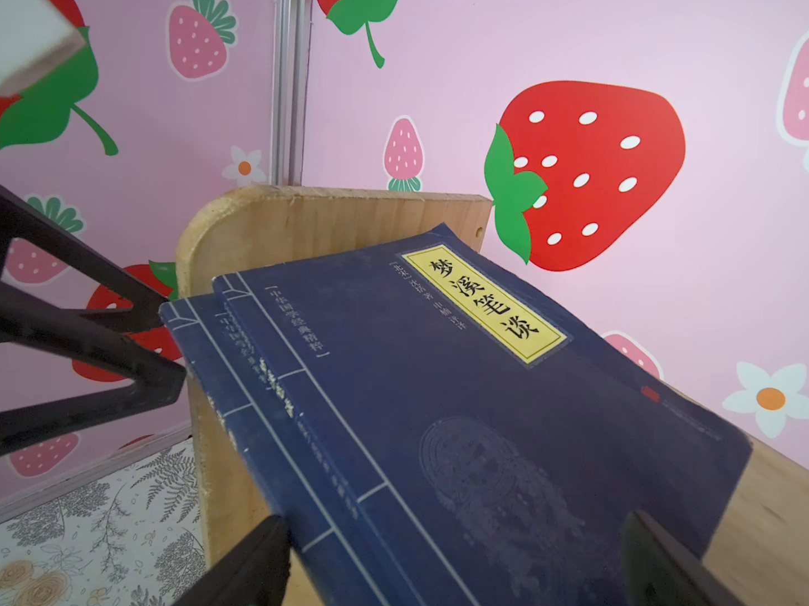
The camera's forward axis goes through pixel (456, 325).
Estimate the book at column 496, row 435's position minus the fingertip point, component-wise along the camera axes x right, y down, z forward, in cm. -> [1.5, -1.5, 3.3]
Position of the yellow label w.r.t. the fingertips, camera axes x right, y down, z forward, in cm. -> [2.6, -5.3, 8.5]
